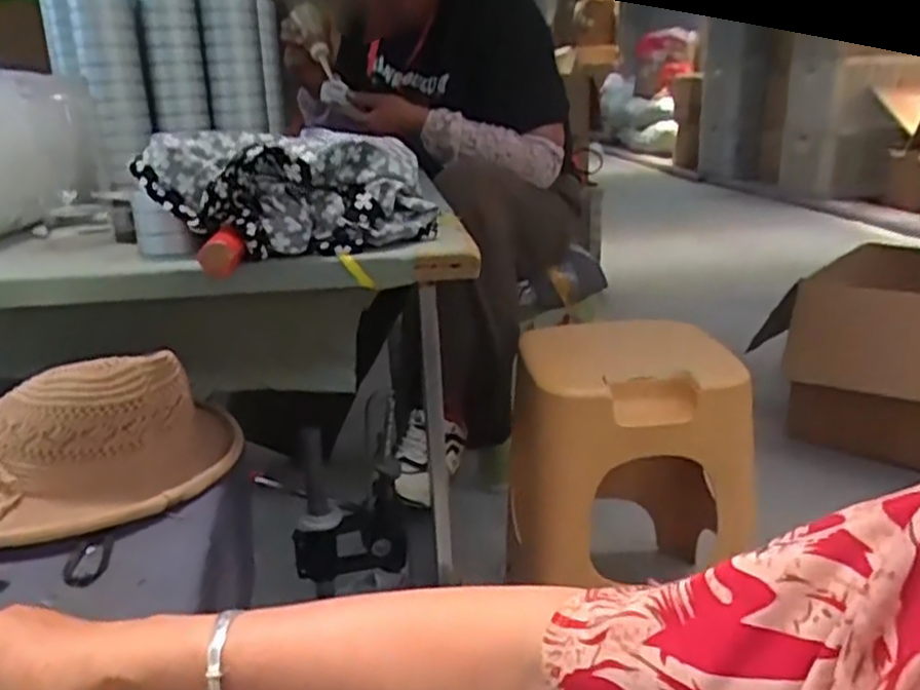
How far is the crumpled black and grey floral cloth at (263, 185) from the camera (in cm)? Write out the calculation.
Opposite edges: (132, 176), (420, 170)
Actual size ≈ 25.9 cm
Size in the image = √((420 − 132)² + (176 − 170)²) = 288 px
Focal length ≈ 760 px
Distance = focal length × actual size ÷ size in the image = 760 × 25.9 ÷ 288 = 68.3 cm
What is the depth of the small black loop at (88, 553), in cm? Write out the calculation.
Opposite edges: (112, 536), (67, 585)
Actual size ≈ 4.9 cm
Size in the image = √((112 − 67)² + (585 − 536)²) = 67 px
Distance = focal length × actual size ÷ size in the image = 760 × 4.9 ÷ 67 = 55.6 cm
